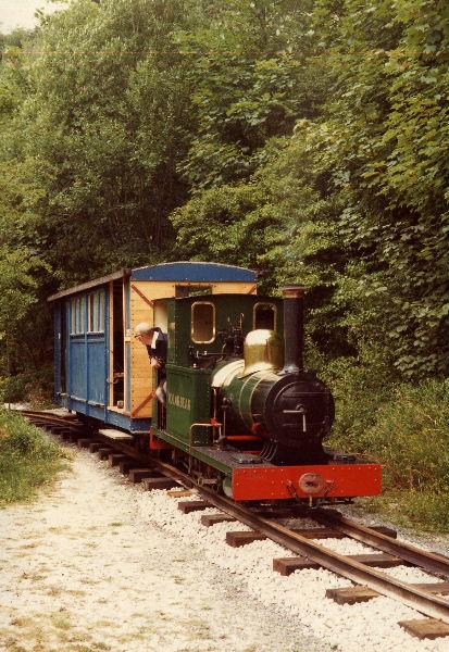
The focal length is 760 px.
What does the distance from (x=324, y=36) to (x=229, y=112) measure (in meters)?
3.99

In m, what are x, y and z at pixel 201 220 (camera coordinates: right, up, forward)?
(-0.56, 2.58, 18.48)

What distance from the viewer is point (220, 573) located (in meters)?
6.51

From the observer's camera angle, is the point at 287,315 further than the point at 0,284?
No

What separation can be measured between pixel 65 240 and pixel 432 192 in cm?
1513

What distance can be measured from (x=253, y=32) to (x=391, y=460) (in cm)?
1528

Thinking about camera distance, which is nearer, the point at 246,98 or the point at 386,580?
the point at 386,580

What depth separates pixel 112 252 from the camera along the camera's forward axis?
74.6 feet

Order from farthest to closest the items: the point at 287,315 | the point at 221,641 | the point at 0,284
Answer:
the point at 0,284 → the point at 287,315 → the point at 221,641

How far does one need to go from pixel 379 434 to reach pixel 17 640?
6.66m

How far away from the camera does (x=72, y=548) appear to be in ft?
23.9

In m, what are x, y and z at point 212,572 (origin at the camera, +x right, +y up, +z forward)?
(-0.10, -2.13, 6.55)

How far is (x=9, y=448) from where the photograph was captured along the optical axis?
38.1 ft

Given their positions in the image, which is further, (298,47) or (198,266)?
(298,47)

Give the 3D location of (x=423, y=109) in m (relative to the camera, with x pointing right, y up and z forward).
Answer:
(2.59, 2.83, 9.89)

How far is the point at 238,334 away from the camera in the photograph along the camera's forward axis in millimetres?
9320

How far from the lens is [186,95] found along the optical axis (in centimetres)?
2227

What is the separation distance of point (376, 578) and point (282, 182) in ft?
38.9

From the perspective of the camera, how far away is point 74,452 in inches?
553

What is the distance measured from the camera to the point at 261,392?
7715mm

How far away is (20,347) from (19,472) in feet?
52.5

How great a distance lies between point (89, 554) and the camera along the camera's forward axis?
707 cm

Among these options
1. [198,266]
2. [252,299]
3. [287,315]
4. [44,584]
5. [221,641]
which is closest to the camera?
[221,641]
